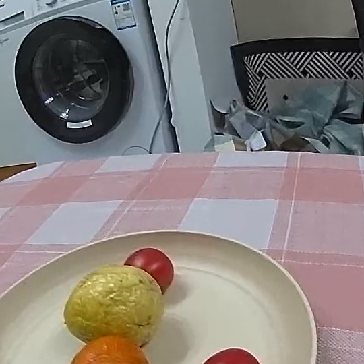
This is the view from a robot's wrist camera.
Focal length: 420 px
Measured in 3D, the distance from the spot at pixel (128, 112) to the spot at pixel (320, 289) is one hundred twenty-six centimetres.
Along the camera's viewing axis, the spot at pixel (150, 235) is twenty-eight centimetres out.
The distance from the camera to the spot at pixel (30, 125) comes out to one hundred seventy-seven centimetres.
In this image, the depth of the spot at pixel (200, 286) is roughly twenty-five centimetres.
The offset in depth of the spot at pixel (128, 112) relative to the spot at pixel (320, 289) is one hundred twenty centimetres.
